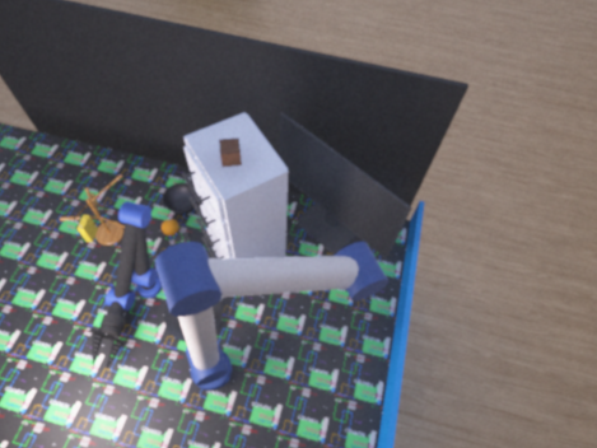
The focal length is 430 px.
- viewer distance to the monitor at pixel (339, 194): 1.53 metres
- the cube at pixel (229, 152) z distance from camera: 1.09 metres
- pixel (161, 332) distance from viewpoint: 1.51 metres
- estimated 3D distance, the monitor at pixel (339, 194) to the bowl at pixel (178, 197): 0.69 metres
